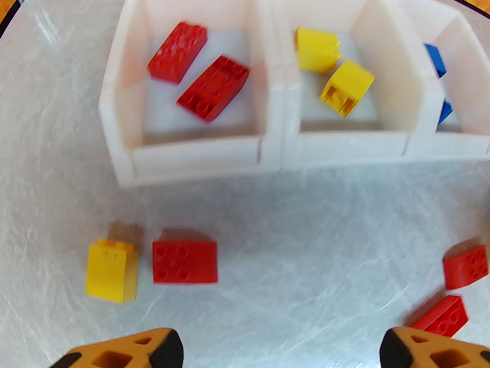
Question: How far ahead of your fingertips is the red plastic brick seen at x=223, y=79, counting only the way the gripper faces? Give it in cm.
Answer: 19.1 cm

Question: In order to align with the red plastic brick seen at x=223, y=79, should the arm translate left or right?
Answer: left

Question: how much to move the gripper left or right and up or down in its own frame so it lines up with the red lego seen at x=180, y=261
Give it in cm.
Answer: 5.7 cm to the left; 5.1 cm down

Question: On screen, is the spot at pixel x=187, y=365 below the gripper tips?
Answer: yes

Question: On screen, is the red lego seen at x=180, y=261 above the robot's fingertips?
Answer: yes

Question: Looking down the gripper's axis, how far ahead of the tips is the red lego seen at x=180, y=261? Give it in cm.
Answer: 9.7 cm

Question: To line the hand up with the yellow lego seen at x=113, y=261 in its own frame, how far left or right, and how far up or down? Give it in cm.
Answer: 10.4 cm to the left; 4.3 cm down

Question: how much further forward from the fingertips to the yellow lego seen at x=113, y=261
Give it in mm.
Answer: 83 mm

